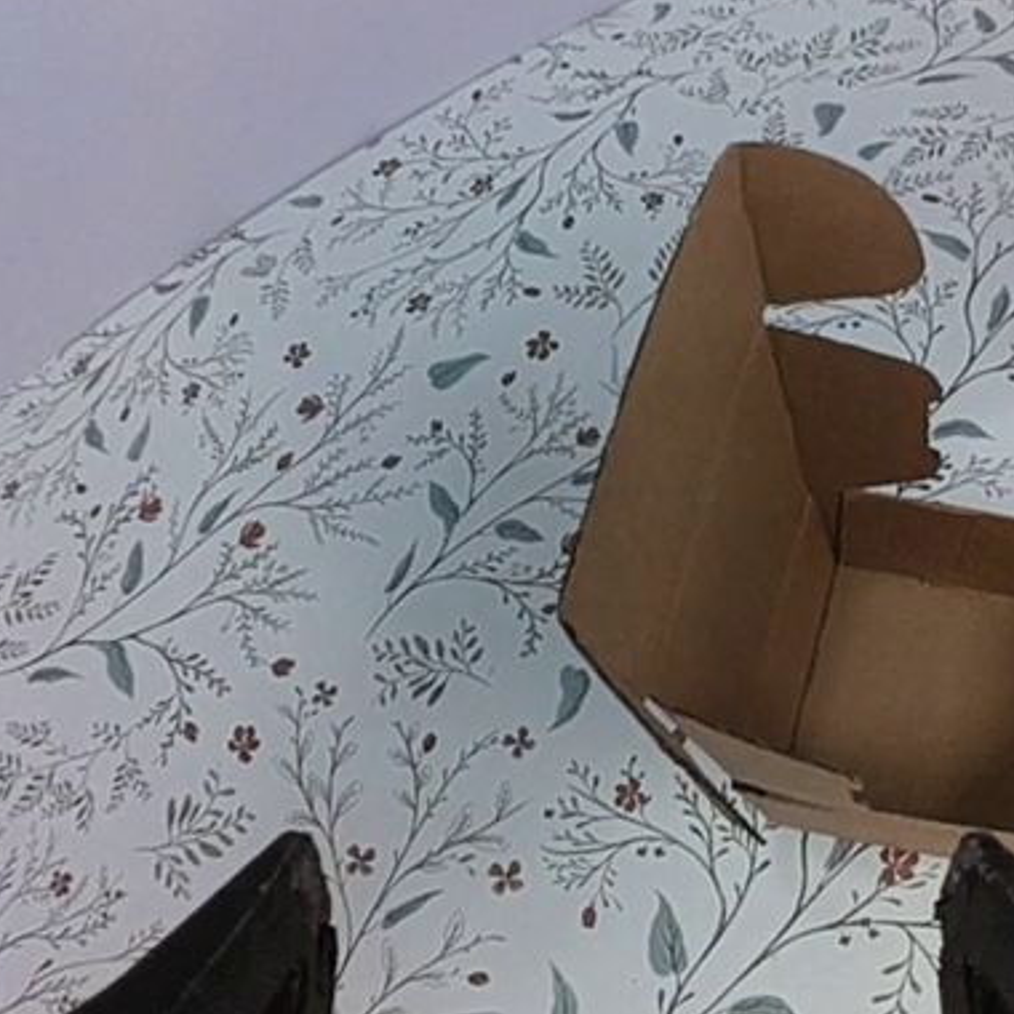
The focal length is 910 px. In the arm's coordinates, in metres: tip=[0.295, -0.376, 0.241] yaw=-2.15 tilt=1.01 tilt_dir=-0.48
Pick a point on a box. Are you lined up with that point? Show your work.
Box: at (873, 665)
Where the gripper would land if it went straight down: (743, 928)
Gap right in the image: about 0.054 m
Gap up in the image: about 0.097 m
Image right, in the arm's axes = (cos(yaw), sin(yaw)) = (cos(-2.15), sin(-2.15)) = (-0.547, -0.837)
Image up, in the arm's axes = (-sin(yaw), cos(yaw)) = (0.837, -0.547)
Move = gap right * image right + gap up * image up = 0.054 * (-0.547, -0.837) + 0.097 * (0.837, -0.547) = (0.052, -0.098) m
New position = tip + move = (0.295, -0.376) + (0.052, -0.098) = (0.347, -0.474) m
Length of the move = sqrt(0.052^2 + (-0.098)^2) = 0.111 m
Lined up (within 0.02 m)? 0.111 >= 0.02, so no
